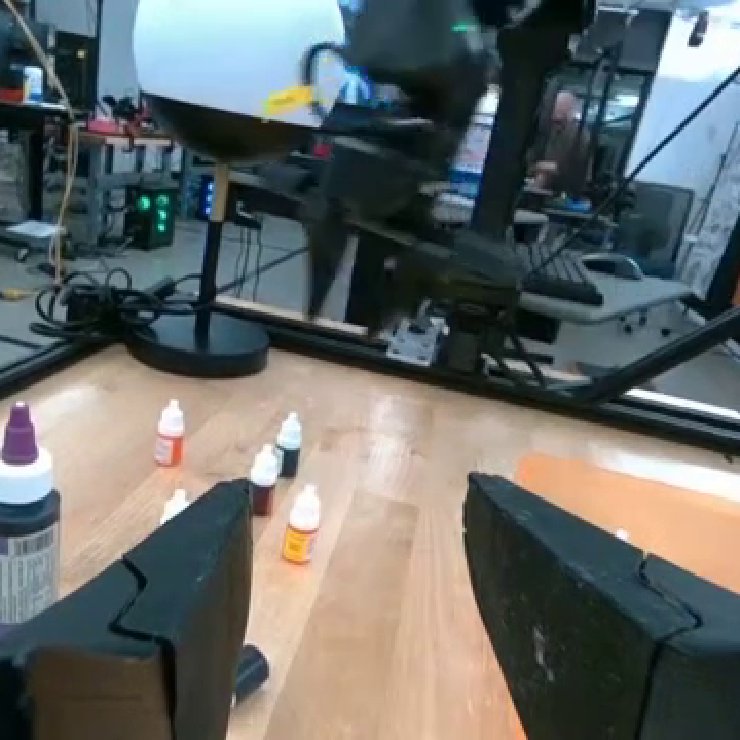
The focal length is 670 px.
- How far should I advance the hand so its fingertips are level with the bottle at (19,506)?
- About 144 mm.
- In the wrist camera image, does the gripper need to move up or down to point straight at the bottle at (19,506)?
- Down.
- Which way should the end effector shift to line up with the bottle at (19,506), left or right?
- Left.
